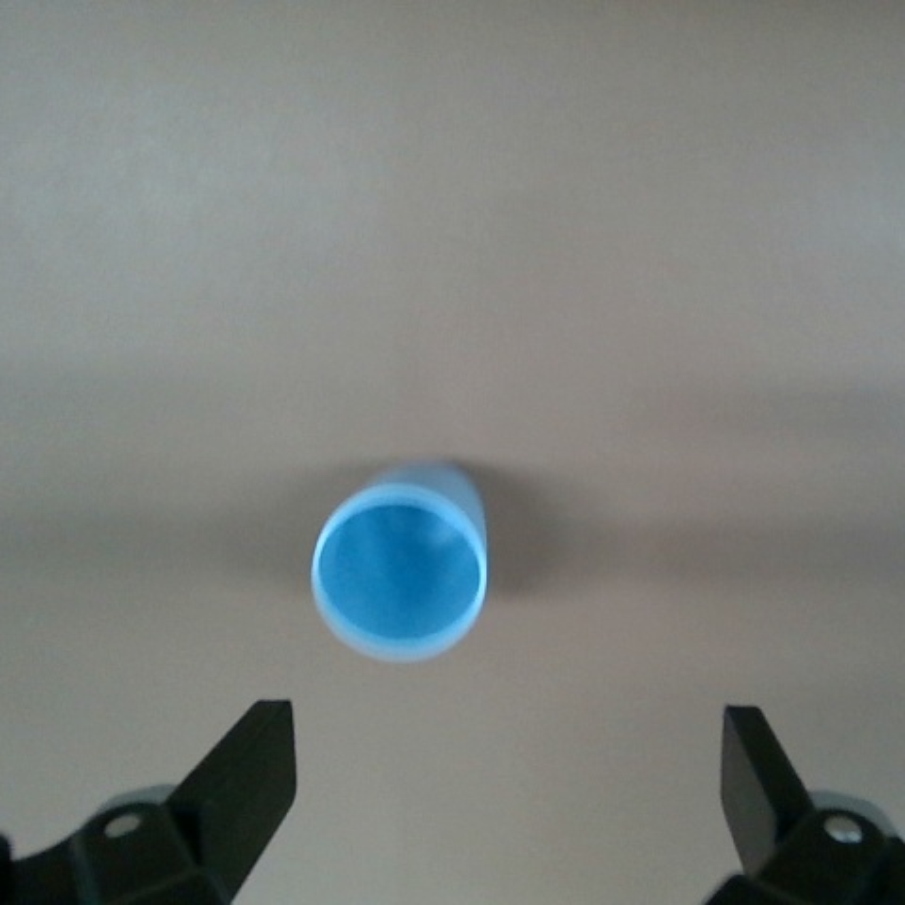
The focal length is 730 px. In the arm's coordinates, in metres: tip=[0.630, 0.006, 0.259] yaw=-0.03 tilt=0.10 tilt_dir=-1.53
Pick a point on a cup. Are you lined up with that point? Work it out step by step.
Cup: at (400, 551)
Going straight down, the gripper lands at: (536, 461)
Offset right in the image ≈ -0.080 m
Offset up in the image ≈ -0.049 m
Image right, in the arm's axes = (cos(yaw), sin(yaw)) = (cos(-0.03), sin(-0.03)) = (1.000, -0.030)
Image up, in the arm's axes = (-sin(yaw), cos(yaw)) = (0.030, 1.000)
Move = offset right * image right + offset up * image up = -0.080 * (1.000, -0.030) + (-0.049) * (0.030, 1.000) = (-0.081, -0.047) m
Target = tip + move = (0.630, 0.006) + (-0.081, -0.047) = (0.549, -0.041) m
Length of the move = sqrt((-0.081)^2 + (-0.047)^2) = 0.094 m
Lined up (within 0.02 m)? 0.094 >= 0.02, so no
